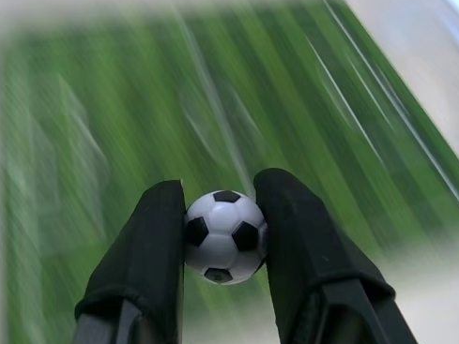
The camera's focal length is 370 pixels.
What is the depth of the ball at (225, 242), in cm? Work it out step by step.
True size ~ 2.2 cm
Edges: (225, 190), (225, 284)
Apparent size = 284 - 190 = 94 px
Distance from the camera = focal length * true size / apparent size = 370 * 2.2 / 94 = 8.7 cm
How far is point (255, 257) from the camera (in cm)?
8.2
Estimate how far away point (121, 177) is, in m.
0.187
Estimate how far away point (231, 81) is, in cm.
22.4
